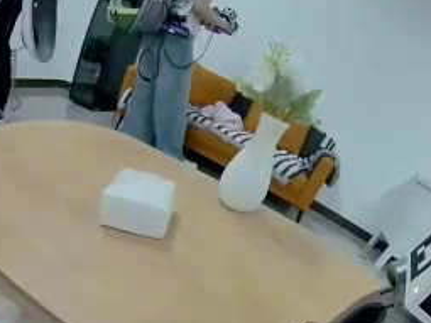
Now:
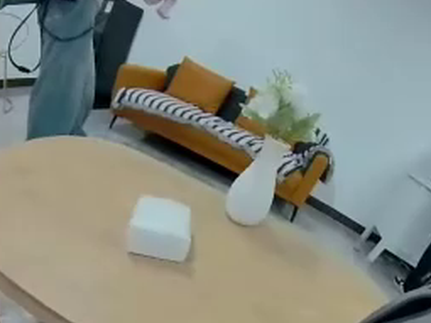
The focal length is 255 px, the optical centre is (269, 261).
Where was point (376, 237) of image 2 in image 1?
[382, 244]
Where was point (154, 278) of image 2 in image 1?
[126, 253]
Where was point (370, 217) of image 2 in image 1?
[377, 224]
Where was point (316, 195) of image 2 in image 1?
[321, 199]
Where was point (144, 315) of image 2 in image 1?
[106, 290]
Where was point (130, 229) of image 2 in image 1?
[105, 198]
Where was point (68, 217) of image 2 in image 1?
[45, 189]
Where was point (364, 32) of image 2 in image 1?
[370, 37]
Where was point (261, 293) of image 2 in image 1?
[249, 279]
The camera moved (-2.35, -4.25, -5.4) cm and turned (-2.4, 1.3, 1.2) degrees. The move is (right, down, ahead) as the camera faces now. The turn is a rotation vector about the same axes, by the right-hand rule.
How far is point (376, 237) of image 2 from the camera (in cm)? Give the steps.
Match in image 1: (382, 244)
Lens distortion: too large to triangulate
Depth by eye ≈ 243.9 cm
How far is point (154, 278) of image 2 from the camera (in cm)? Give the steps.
Match in image 1: (126, 253)
Lens distortion: too large to triangulate
Depth by eye ≈ 35.1 cm
